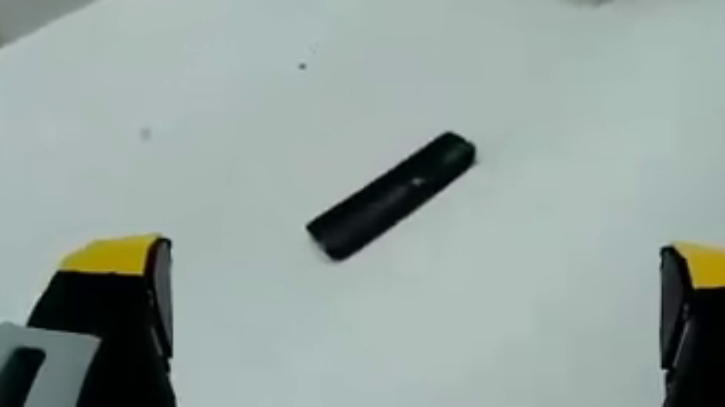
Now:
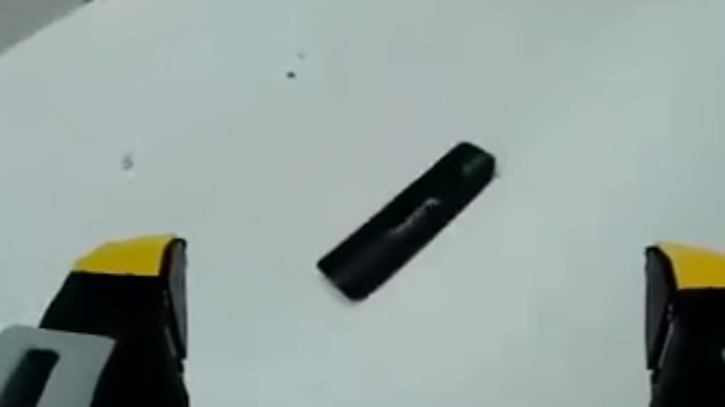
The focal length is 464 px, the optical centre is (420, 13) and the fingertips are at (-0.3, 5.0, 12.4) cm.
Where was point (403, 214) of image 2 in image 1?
[387, 190]
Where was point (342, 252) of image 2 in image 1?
[330, 218]
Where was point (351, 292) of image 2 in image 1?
[335, 253]
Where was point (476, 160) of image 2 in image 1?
[458, 149]
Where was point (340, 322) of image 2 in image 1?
[321, 280]
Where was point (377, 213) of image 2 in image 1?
[364, 188]
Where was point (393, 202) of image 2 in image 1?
[378, 180]
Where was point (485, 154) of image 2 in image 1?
[466, 143]
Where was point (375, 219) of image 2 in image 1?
[361, 193]
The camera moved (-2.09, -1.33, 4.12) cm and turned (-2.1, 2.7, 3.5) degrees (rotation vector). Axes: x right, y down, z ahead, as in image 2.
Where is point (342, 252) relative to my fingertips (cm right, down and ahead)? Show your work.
Match in image 1: (330, 218)
Lens distortion: too large to triangulate
Depth by eye ≈ 27.8 cm
Right of the camera ≈ -5.2 cm
Down from the camera ≈ 16.0 cm
Offset = (right, down, depth) - fingertips = (-5.2, 16.0, 27.8) - (-0.3, 5.0, 12.4) = (-4.9, 11.0, 15.4) cm
Between the fingers? no
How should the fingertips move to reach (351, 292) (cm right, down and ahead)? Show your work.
Match in image 1: (335, 253)
Lens distortion: too large to triangulate
Depth by eye ≈ 25.6 cm
Right of the camera ≈ -4.4 cm
Down from the camera ≈ 17.8 cm
Offset = (right, down, depth) - fingertips = (-4.4, 17.8, 25.6) - (-0.3, 5.0, 12.4) = (-4.1, 12.8, 13.2) cm
Between the fingers? no
